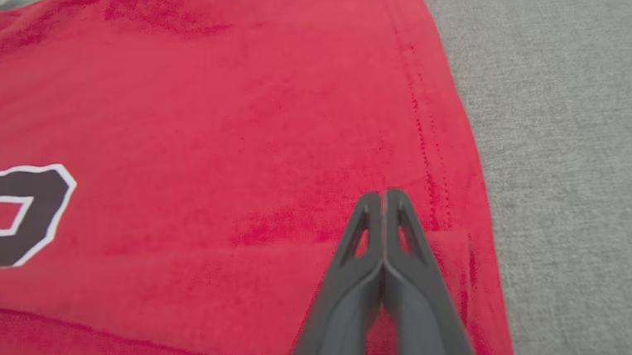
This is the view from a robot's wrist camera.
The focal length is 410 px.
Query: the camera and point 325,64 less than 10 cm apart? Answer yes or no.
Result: no
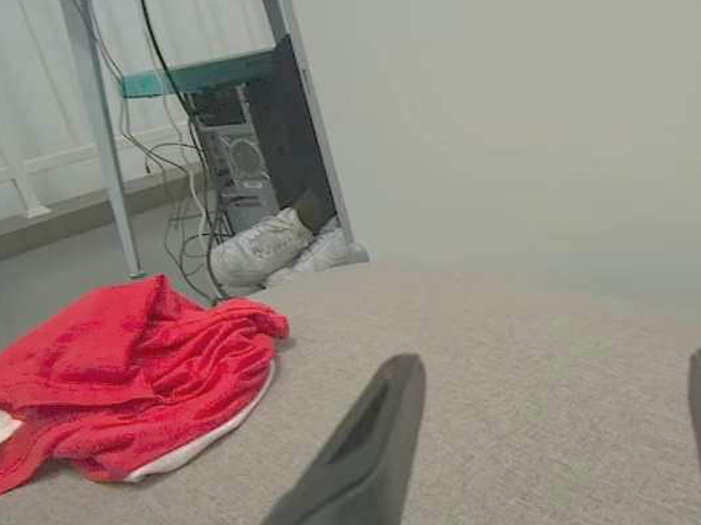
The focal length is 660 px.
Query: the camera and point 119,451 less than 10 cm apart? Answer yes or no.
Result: no
